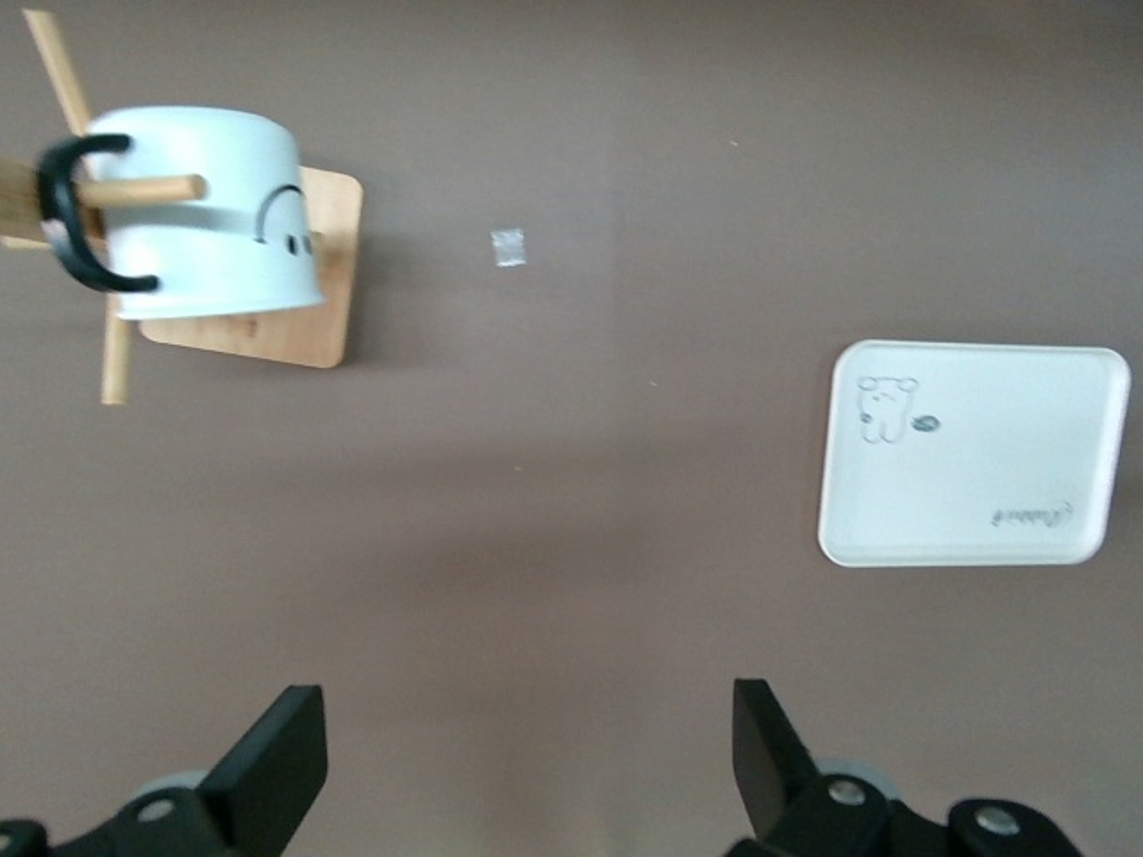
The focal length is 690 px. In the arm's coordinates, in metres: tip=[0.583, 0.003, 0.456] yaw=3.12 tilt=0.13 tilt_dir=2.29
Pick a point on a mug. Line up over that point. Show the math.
Mug: pixel (227, 250)
Spot straight below the gripper: (519, 412)
Offset right in the picture ≈ -0.128 m
Offset up in the picture ≈ 0.120 m
Picture right, in the arm's axes = (cos(yaw), sin(yaw)) = (cos(3.12), sin(3.12)) = (-1.000, 0.022)
Picture up, in the arm's axes = (-sin(yaw), cos(yaw)) = (-0.022, -1.000)
Move = offset right × picture right + offset up × picture up = -0.128 × (-1.000, 0.022) + 0.120 × (-0.022, -1.000) = (0.125, -0.123) m
New position = tip + move = (0.583, 0.003) + (0.125, -0.123) = (0.708, -0.120) m
Length of the move = √(0.125² + (-0.123)²) = 0.175 m
Lined up before moving (within 0.02 m)? 0.175 ≥ 0.02, so no
